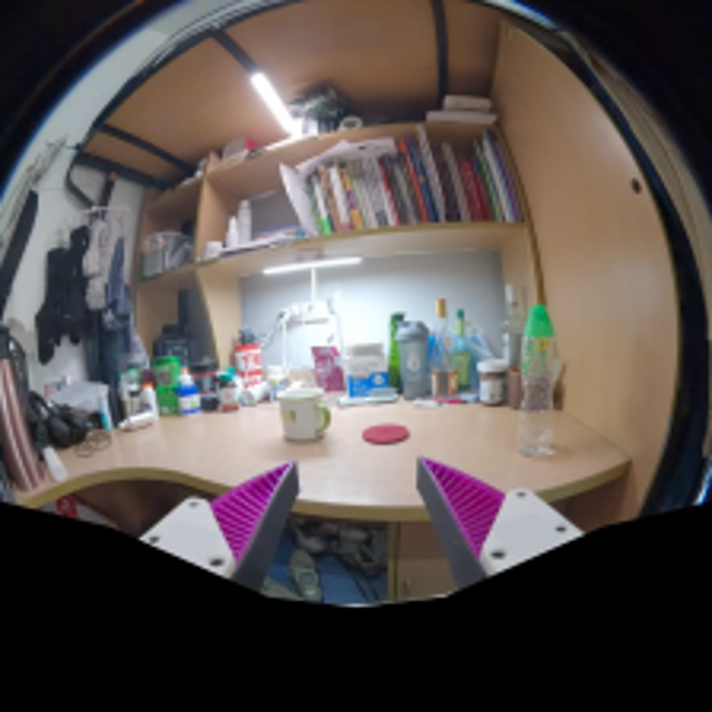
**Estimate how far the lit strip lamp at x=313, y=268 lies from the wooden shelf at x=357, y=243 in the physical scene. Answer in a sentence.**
The vector from the wooden shelf at x=357, y=243 to the lit strip lamp at x=313, y=268 has a length of 17.8 centimetres.

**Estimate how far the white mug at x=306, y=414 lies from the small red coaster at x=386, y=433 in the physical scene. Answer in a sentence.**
The vector from the small red coaster at x=386, y=433 to the white mug at x=306, y=414 has a length of 15.6 centimetres.

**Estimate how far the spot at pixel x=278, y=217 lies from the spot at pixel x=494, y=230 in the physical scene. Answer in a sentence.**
The vector from the spot at pixel x=494, y=230 to the spot at pixel x=278, y=217 has a length of 85.8 centimetres.

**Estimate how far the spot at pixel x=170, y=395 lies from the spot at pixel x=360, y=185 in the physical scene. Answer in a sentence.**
The vector from the spot at pixel x=360, y=185 to the spot at pixel x=170, y=395 has a length of 81.9 centimetres.

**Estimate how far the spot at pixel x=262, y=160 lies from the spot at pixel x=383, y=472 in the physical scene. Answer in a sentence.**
The vector from the spot at pixel x=383, y=472 to the spot at pixel x=262, y=160 has a length of 92.6 centimetres.

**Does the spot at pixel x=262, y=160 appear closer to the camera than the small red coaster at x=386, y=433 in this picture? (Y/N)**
N.

